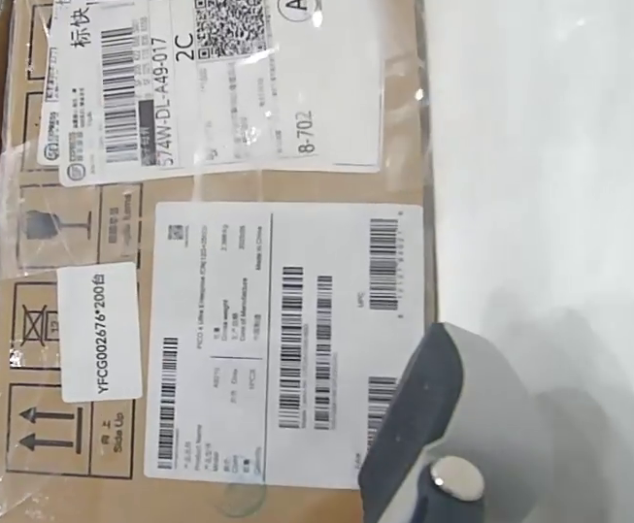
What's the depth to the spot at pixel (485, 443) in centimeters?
8.5
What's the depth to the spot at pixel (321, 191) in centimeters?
18.1
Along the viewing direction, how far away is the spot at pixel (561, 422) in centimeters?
12.0
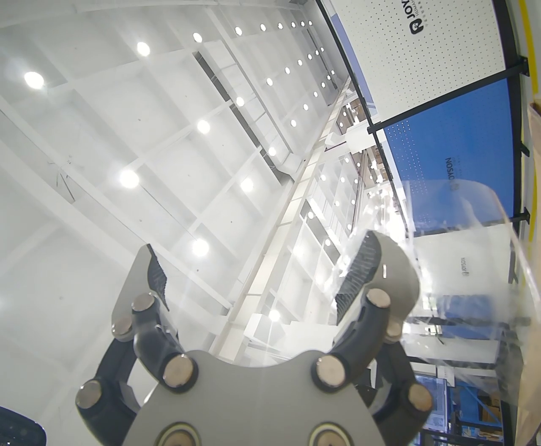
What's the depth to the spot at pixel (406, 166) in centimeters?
192.6
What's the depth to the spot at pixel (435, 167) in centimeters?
181.3
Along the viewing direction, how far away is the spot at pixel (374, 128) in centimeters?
183.9
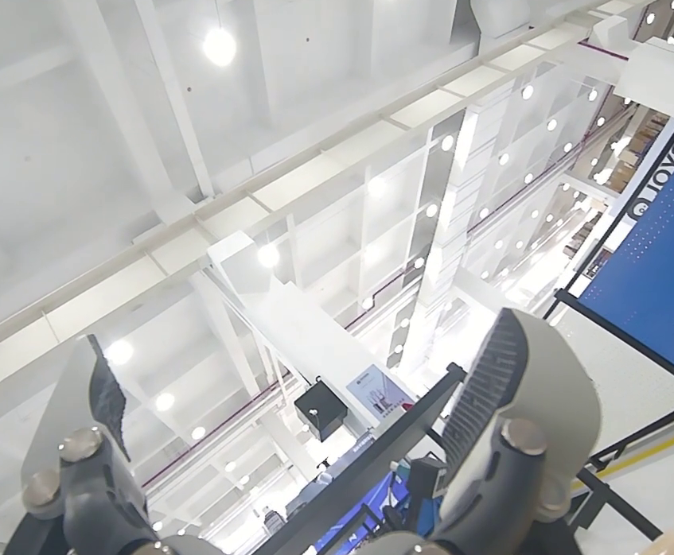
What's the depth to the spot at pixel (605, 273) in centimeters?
234.9
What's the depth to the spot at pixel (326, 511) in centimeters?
70.9
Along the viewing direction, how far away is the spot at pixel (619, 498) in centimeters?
71.1
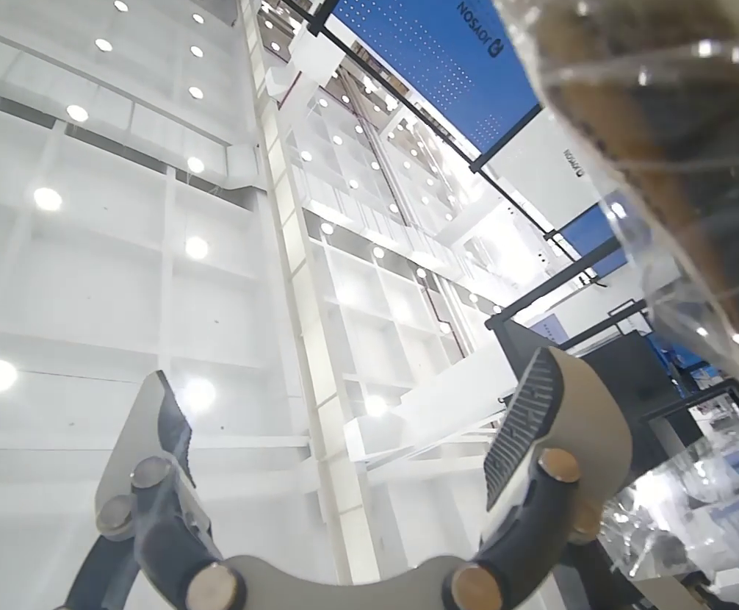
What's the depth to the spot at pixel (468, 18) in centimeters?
192.1
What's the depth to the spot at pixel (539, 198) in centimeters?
285.3
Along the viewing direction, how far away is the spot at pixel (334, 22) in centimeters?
186.9
